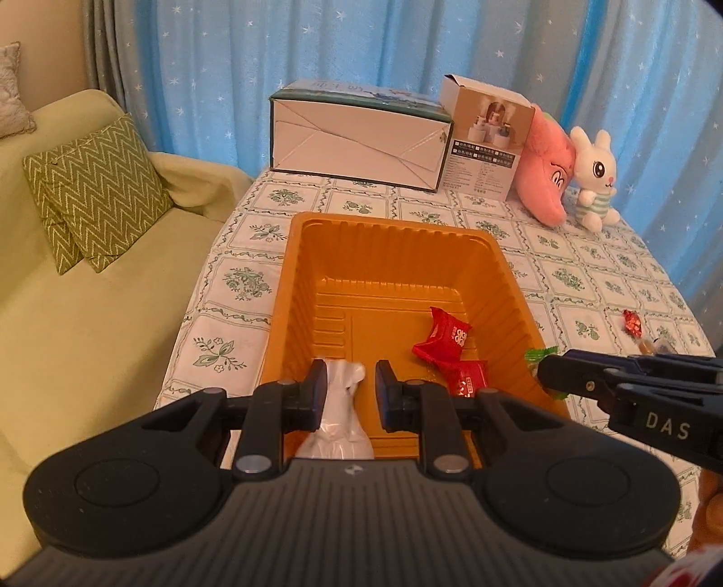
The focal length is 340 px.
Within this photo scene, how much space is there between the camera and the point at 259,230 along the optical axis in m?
0.405

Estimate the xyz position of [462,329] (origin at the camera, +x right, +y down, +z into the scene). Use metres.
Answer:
(0.101, 0.041, 0.300)

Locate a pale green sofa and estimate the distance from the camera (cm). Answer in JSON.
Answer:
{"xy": [82, 316], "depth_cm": 65.4}

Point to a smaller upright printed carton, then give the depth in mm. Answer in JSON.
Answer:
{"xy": [486, 149], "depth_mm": 490}

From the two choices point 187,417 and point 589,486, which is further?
point 187,417

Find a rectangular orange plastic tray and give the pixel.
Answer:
(312, 280)

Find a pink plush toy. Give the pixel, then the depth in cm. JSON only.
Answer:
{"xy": [545, 176], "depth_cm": 49.9}

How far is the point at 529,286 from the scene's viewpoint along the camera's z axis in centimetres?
39.0

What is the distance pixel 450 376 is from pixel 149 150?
1275 millimetres

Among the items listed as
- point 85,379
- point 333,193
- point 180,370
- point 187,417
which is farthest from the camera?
point 85,379

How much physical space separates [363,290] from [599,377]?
0.258 meters

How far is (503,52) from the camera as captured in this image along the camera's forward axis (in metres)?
0.582

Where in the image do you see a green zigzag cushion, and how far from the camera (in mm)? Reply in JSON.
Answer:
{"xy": [97, 192], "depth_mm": 733}

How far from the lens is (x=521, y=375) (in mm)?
248

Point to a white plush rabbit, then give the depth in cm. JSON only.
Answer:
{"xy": [592, 181], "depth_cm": 47.3}

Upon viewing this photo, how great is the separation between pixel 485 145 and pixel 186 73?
37.72 inches

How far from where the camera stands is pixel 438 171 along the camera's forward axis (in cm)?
50.5

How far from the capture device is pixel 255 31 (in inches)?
27.72

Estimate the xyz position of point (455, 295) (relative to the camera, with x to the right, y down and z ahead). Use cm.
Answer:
(11.5, 1.1, 36.8)

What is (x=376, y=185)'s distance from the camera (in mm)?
523

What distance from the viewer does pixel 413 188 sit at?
529 mm

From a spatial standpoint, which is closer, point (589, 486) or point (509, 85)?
point (589, 486)

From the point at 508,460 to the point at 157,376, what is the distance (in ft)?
2.569
